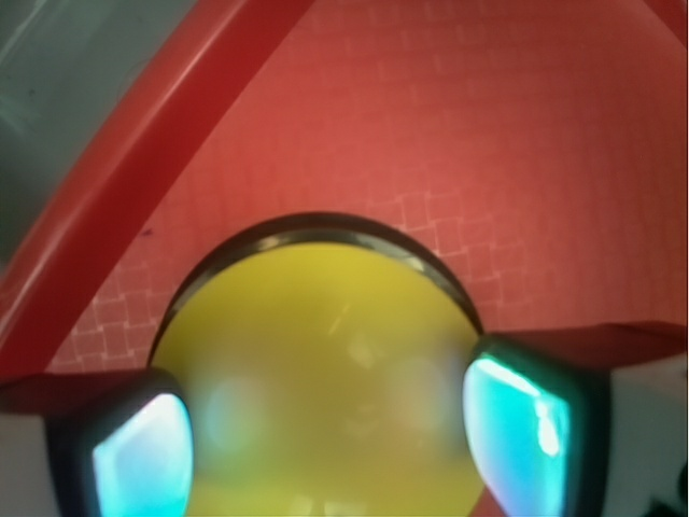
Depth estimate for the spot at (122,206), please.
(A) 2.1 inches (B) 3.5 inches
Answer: B
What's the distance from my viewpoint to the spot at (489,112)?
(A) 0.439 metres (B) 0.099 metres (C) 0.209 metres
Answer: B
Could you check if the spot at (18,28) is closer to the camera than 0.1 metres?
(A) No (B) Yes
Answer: A
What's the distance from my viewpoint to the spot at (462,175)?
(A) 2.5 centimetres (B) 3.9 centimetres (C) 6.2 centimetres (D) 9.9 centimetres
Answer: D
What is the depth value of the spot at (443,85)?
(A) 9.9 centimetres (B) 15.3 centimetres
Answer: A
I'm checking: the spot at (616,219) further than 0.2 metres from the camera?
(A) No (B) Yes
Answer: A
